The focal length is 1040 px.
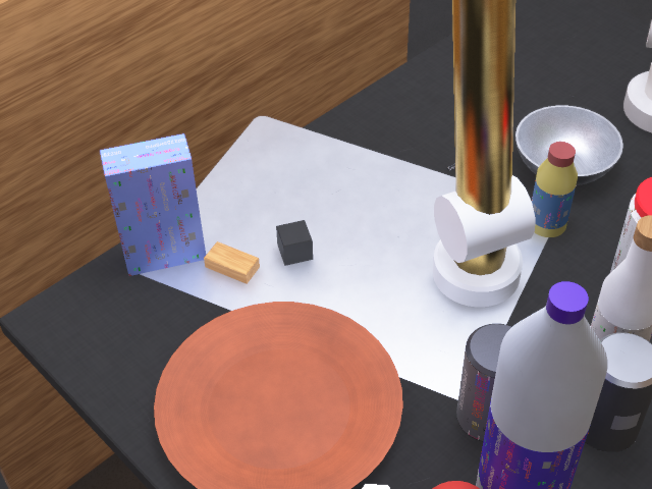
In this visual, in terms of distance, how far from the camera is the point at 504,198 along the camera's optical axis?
110.7cm

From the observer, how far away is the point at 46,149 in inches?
59.49

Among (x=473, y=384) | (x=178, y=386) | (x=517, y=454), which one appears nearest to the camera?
(x=517, y=454)

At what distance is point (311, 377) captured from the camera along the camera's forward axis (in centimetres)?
112.3

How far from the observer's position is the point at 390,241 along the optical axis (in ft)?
4.13

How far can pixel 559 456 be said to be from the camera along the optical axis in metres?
0.89

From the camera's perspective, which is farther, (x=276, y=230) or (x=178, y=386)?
(x=276, y=230)

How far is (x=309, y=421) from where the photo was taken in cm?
108.5

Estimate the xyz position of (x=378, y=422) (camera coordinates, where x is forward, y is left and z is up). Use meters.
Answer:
(1.071, -0.054, -0.184)

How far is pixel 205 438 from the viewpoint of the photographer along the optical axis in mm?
1070

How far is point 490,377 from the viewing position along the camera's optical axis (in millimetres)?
983

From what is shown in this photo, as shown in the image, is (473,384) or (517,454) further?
(473,384)

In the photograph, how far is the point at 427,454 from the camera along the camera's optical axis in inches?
41.79

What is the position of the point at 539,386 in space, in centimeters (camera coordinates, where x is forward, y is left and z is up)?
(82.7, -17.0, -11.3)

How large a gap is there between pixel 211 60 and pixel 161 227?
1.787ft

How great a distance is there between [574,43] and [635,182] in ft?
0.97

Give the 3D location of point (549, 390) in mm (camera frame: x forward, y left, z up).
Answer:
(825, -178, -117)

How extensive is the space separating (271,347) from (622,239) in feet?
1.33

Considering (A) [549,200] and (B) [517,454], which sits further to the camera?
(A) [549,200]

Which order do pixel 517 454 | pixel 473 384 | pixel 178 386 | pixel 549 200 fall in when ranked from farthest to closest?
pixel 549 200 > pixel 178 386 > pixel 473 384 > pixel 517 454

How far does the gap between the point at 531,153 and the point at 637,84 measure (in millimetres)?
191

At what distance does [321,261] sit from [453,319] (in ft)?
0.58

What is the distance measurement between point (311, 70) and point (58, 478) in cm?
91.3
